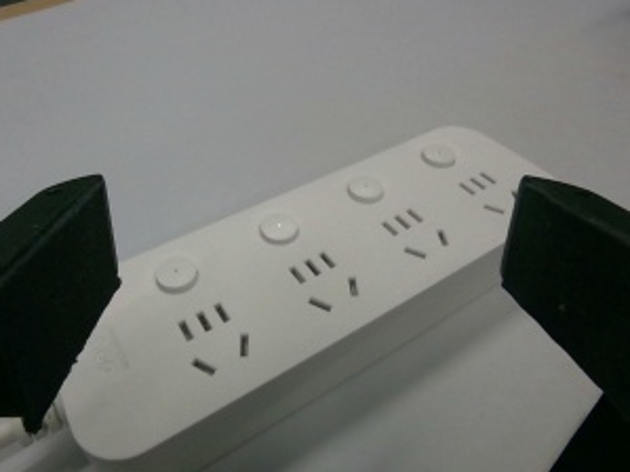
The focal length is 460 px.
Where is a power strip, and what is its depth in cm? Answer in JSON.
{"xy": [258, 308], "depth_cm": 15.1}
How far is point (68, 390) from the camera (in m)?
0.131
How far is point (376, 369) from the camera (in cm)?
16.6
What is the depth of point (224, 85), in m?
0.324
